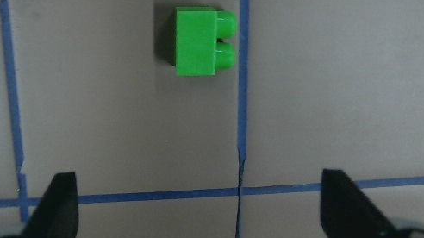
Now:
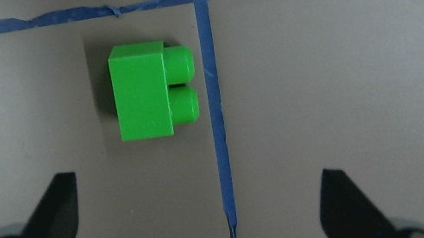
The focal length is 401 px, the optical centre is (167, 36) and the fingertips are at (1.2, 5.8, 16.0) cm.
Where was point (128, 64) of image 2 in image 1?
[191, 16]
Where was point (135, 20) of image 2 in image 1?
out of view
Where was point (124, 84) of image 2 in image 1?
[185, 31]
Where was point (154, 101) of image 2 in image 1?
[205, 47]
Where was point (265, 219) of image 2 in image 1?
[266, 157]
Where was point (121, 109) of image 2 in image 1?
[179, 50]
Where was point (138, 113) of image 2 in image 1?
[192, 55]
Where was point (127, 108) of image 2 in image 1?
[184, 50]
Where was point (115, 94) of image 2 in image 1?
[177, 37]
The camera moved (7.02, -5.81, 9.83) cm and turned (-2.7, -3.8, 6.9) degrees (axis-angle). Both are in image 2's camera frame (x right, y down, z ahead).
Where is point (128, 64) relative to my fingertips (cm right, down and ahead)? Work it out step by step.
In image 1: (191, 16)
Lens distortion: small
Without the rotation = (191, 16) rotated by (2.7, 3.8, -6.9) degrees = (214, -8)
Parallax in x = 214 - 128 = 86 px
Pixels from centre = 214 - 167 = 47 px
Depth = (focal length · move right - pixels from centre · move ahead) / parallax = (401 · 7.02 - 47 · 9.83) / 86 = (2815.02 - 462.01) / 86 = 2353.01 / 86 = 27.4 cm
Right of the camera = (x - centre x) · depth / focal length = (128 - 167) · 27.4 / 401 = -2.7 cm
Down from the camera = (y - centre y) · depth / focal length = (64 - 36) · 27.4 / 401 = 1.9 cm
Offset = (right, down, depth) - fingertips = (-2.7, 1.9, 27.4) - (1.2, 5.8, 16.0) = (-3.9, -3.9, 11.4) cm
Between the fingers? no
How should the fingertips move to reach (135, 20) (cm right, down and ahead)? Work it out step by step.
In image 1: out of view, so can't triangulate
Depth ≈ 29.4 cm
Right of the camera = (x - centre x) · depth / focal length = (135 - 167) · 29.4 / 401 = -2.3 cm
Down from the camera = (y - centre y) · depth / focal length = (20 - 36) · 29.4 / 401 = -1.2 cm
Offset = (right, down, depth) - fingertips = (-2.3, -1.2, 29.4) - (1.2, 5.8, 16.0) = (-3.5, -7.0, 13.4) cm
Between the fingers? no
